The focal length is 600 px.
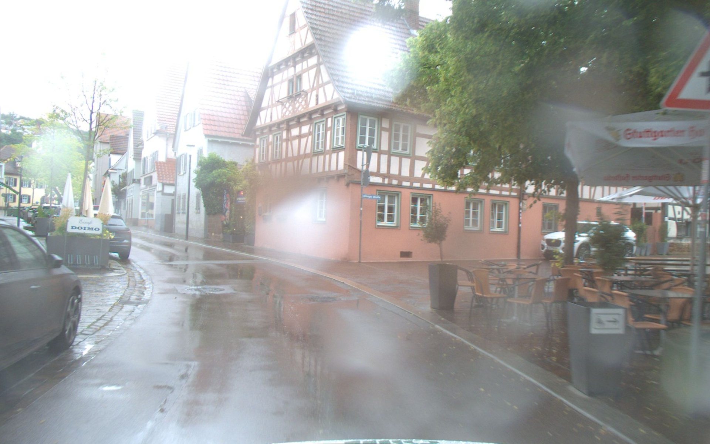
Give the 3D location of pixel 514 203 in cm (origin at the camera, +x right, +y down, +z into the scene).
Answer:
(657, -60, 2555)

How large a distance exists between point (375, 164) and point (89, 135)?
969 cm

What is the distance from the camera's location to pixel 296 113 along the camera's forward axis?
24.8m

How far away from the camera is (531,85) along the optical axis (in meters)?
9.99

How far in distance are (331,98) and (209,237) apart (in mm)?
15496

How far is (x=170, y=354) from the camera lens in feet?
22.2

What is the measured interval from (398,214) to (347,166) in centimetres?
270

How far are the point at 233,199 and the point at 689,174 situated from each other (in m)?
26.0

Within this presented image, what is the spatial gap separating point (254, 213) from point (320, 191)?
6645mm

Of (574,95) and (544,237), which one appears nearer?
(574,95)

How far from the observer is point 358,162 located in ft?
70.6

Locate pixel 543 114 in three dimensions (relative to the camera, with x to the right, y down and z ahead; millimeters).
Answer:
(3690, -2014, 12102)

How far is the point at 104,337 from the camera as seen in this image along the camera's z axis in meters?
7.67

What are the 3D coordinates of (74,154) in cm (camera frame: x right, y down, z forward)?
(-1473, -314, 3069)

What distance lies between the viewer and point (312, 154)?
77.9 ft

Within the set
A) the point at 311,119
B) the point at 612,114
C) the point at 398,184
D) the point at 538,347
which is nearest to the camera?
the point at 612,114

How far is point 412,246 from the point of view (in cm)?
2264

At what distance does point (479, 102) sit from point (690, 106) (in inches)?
222

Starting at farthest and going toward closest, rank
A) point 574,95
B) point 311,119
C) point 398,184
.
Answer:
point 311,119 → point 398,184 → point 574,95

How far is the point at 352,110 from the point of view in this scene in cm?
2137

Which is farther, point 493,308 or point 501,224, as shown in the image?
point 501,224

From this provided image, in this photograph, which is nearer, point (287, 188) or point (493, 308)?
point (493, 308)

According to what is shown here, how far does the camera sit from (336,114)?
22.2m
